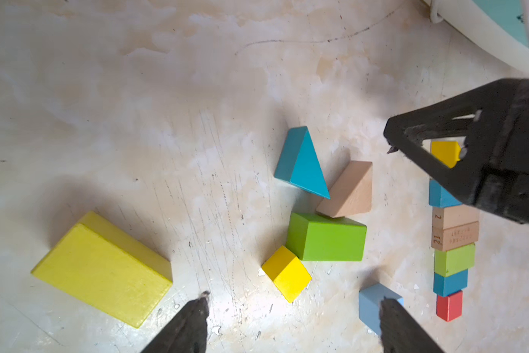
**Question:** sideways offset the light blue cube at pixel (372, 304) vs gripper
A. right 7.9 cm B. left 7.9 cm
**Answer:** A.

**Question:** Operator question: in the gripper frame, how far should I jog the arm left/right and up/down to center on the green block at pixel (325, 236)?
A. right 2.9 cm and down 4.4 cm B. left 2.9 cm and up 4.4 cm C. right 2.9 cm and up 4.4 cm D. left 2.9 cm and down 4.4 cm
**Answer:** A.

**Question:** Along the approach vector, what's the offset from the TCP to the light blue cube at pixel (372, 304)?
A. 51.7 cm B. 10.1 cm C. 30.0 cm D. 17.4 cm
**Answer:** B.

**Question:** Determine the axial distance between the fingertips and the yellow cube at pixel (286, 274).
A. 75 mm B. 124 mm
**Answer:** A.

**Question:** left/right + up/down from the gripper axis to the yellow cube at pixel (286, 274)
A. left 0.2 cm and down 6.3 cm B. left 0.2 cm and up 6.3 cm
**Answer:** A.

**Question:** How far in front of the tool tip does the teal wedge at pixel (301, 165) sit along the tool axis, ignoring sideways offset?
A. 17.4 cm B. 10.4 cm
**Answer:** B.

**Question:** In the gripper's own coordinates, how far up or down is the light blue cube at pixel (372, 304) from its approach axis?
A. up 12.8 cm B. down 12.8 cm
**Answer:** B.

